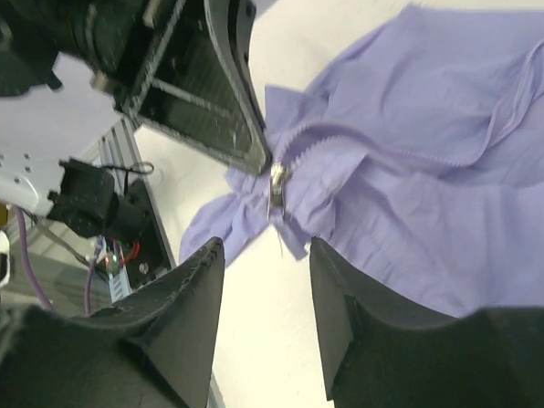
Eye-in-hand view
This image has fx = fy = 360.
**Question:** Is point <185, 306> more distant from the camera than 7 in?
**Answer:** No.

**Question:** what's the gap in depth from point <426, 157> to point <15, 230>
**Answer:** 18.5 in.

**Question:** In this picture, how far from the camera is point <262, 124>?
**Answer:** 7.8 in.

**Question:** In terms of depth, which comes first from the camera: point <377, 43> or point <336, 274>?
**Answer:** Point <336, 274>.

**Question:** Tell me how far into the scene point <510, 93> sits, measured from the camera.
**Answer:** 13.1 in.

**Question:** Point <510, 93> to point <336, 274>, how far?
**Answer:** 13.2 in.

